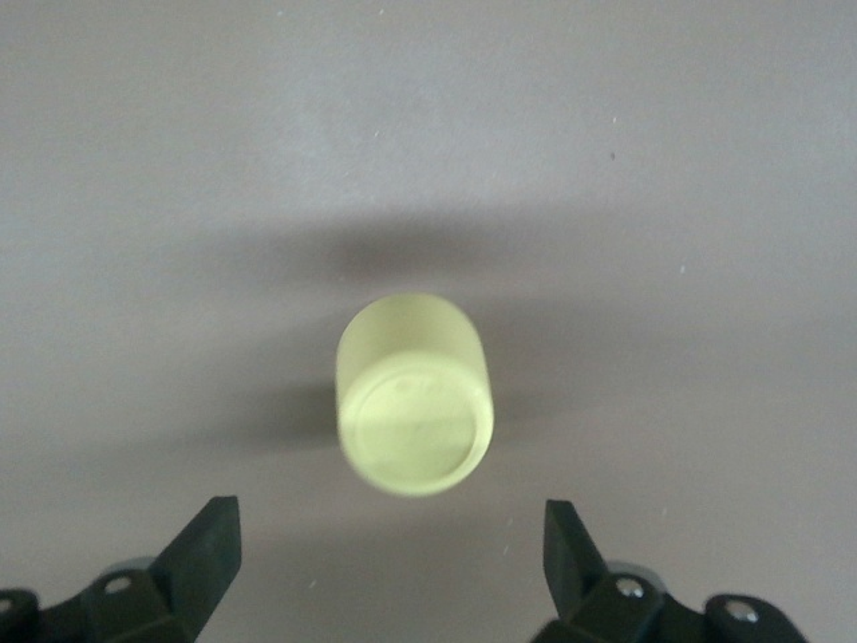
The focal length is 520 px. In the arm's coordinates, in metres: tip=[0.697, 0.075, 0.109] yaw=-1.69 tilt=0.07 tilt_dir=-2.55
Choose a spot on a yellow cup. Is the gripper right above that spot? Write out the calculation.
Yellow cup: pixel (415, 409)
Going straight down, the gripper lands at: (398, 473)
Gap right in the picture ≈ 0.007 m
Gap up in the picture ≈ 0.025 m
Picture right, in the arm's axes = (cos(yaw), sin(yaw)) = (cos(-1.69), sin(-1.69)) = (-0.119, -0.993)
Picture up, in the arm's axes = (-sin(yaw), cos(yaw)) = (0.993, -0.119)
Move = gap right × picture right + gap up × picture up = 0.007 × (-0.119, -0.993) + 0.025 × (0.993, -0.119) = (0.024, -0.010) m
Target = tip + move = (0.697, 0.075) + (0.024, -0.010) = (0.721, 0.065) m
Length of the move = √(0.024² + (-0.010)²) = 0.026 m
Lined up (within 0.02 m)? 0.026 ≥ 0.02, so no
